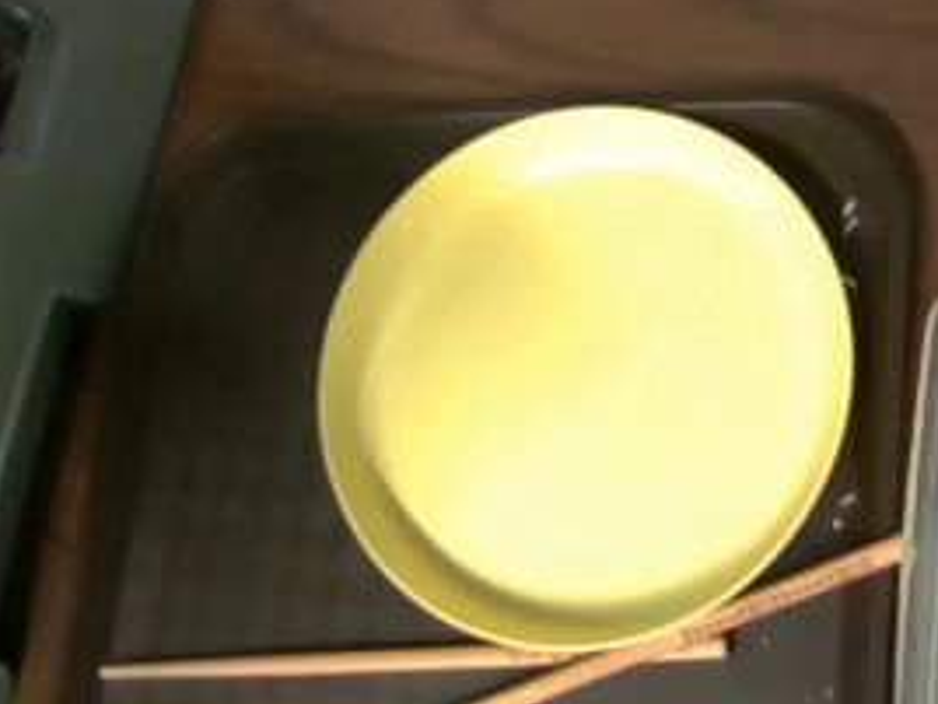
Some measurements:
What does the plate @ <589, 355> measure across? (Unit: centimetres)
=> About 18.4 cm, judging by the image.
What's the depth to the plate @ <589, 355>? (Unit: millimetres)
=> Around 395 mm.
